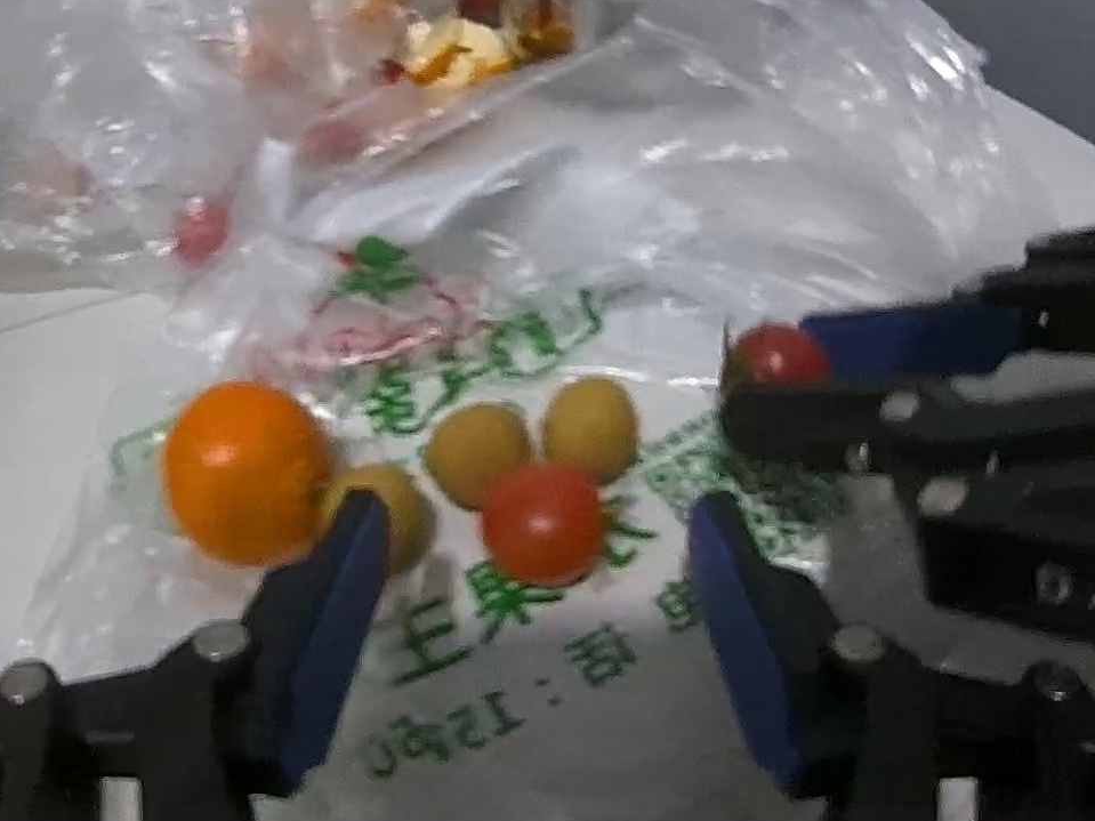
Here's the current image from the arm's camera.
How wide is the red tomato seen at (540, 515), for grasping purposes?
For the red tomato seen at (540, 515), the width is 2.7 cm.
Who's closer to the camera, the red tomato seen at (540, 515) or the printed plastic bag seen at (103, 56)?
In the comparison between the red tomato seen at (540, 515) and the printed plastic bag seen at (103, 56), the closer to the camera is the red tomato.
